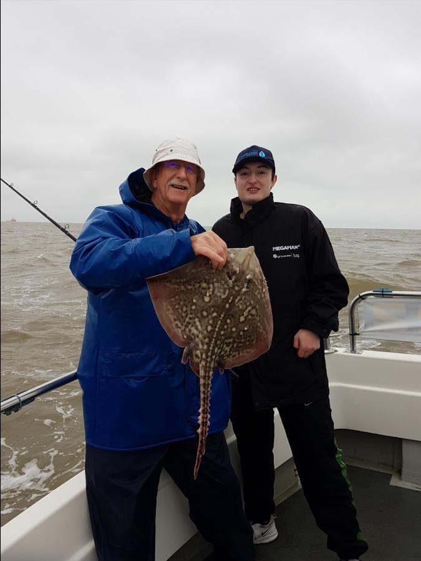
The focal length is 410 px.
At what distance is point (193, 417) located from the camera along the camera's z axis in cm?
205

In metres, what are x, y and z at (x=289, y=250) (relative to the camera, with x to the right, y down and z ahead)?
(0.49, -0.19, 2.52)

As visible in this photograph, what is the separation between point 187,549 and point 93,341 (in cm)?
158

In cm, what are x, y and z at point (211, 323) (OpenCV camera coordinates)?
(0, 19, 179)

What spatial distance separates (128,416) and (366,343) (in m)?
6.33

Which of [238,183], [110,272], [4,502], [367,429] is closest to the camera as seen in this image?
[4,502]

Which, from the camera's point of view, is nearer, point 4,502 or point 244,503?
point 4,502

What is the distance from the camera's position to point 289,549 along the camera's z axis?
270 centimetres

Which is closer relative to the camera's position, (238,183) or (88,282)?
(88,282)

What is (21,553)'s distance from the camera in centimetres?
144

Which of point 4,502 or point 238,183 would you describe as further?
point 238,183

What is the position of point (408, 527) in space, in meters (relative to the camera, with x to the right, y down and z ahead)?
(1.37, 1.71, 2.82)

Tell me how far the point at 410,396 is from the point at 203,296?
7.90 feet

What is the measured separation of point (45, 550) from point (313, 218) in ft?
7.38

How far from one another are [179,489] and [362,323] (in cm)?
216

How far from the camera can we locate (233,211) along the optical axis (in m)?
2.75

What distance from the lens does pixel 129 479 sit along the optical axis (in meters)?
1.91

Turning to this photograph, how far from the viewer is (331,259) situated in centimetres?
250

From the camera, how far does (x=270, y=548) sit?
8.91 feet

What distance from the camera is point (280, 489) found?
326cm

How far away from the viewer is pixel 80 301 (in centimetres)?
1178

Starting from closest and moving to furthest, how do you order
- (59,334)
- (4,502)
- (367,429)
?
(4,502)
(367,429)
(59,334)

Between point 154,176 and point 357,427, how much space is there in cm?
275
